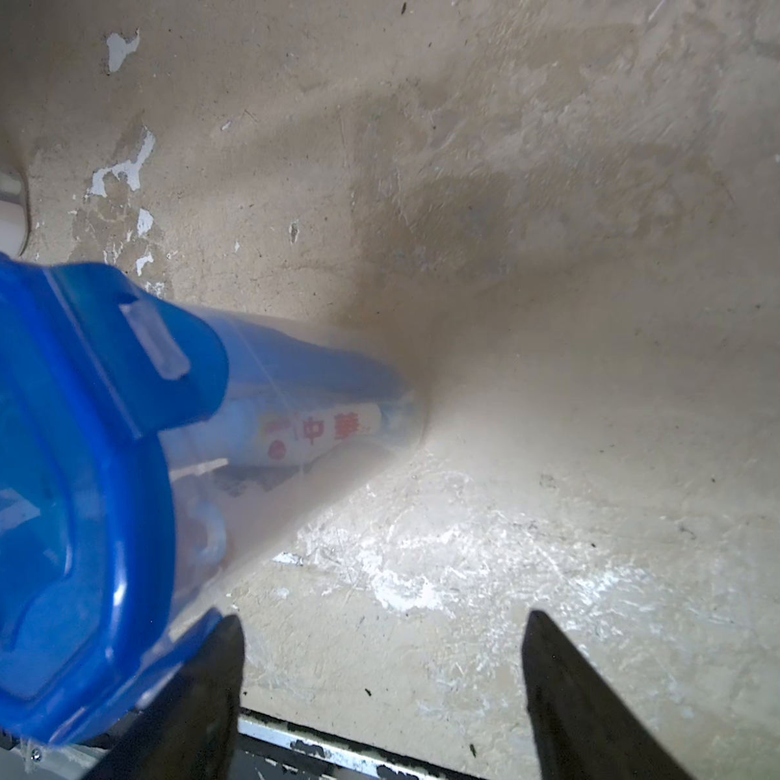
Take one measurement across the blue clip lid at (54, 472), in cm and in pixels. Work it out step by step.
Physical span: about 7.8 cm
Endpoints: (43, 740), (64, 266)
Apparent span = sqrt((64 - 43)^2 + (740 - 266)^2) = 474 px
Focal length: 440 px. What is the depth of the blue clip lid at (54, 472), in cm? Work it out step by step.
Distance from the camera = focal length * physical span / apparent span = 440 * 7.8 / 474 = 7.2 cm
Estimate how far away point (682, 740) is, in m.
0.168
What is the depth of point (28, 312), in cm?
7.2
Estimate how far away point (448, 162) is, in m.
0.188
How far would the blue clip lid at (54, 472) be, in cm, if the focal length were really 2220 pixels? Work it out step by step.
Distance from the camera = focal length * physical span / apparent span = 2220 * 7.8 / 474 = 36.5 cm
